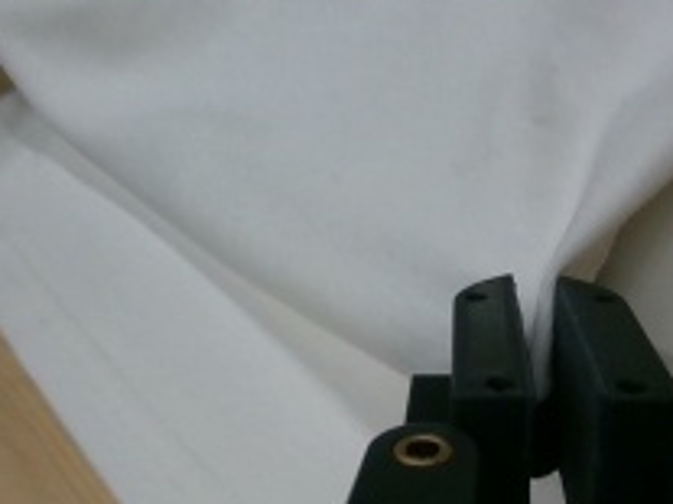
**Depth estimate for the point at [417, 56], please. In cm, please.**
Somewhere near 20 cm.

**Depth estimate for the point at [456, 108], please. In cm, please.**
Somewhere near 18 cm.

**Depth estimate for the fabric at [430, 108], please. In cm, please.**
Somewhere near 19 cm.

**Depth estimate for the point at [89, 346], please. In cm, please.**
Somewhere near 22 cm.

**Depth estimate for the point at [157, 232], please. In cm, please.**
Somewhere near 24 cm.

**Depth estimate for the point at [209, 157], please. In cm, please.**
Somewhere near 22 cm.

